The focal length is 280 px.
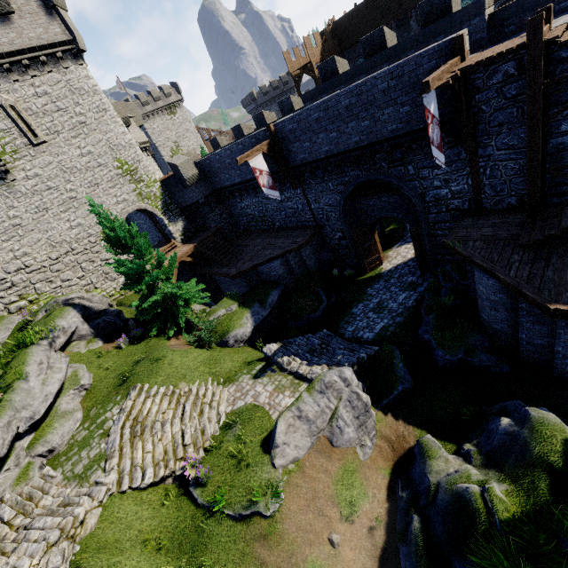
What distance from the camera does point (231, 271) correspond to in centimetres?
2020

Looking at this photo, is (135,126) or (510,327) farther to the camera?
(135,126)

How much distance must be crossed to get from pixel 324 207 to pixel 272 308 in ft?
24.9

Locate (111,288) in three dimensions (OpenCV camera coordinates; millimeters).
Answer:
(-12356, 349, 20328)

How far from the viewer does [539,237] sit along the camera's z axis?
372 inches

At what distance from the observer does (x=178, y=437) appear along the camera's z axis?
1029 cm

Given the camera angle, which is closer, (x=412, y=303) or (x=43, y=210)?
(x=412, y=303)

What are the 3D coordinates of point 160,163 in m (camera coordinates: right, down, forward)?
(-24.03, -23.34, 55.12)

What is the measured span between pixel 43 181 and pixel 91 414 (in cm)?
1522

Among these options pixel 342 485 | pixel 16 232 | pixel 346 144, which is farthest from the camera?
pixel 16 232

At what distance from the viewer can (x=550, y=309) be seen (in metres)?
8.04

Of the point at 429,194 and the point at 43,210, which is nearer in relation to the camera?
the point at 429,194

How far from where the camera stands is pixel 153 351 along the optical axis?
14.0m

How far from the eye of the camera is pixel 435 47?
10312mm

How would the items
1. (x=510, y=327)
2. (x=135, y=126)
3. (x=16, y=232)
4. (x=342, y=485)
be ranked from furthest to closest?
(x=135, y=126) > (x=16, y=232) > (x=510, y=327) > (x=342, y=485)

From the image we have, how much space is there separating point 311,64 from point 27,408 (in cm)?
3697

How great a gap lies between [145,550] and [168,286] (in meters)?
10.8

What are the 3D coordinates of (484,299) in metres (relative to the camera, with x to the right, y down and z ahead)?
(7.79, 0.60, 11.05)

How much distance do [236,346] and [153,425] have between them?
18.8ft

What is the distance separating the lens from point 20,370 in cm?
1087

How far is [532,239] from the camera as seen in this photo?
31.3 ft

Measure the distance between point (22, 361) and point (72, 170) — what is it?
529 inches

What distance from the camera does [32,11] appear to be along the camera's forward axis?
54.7 ft
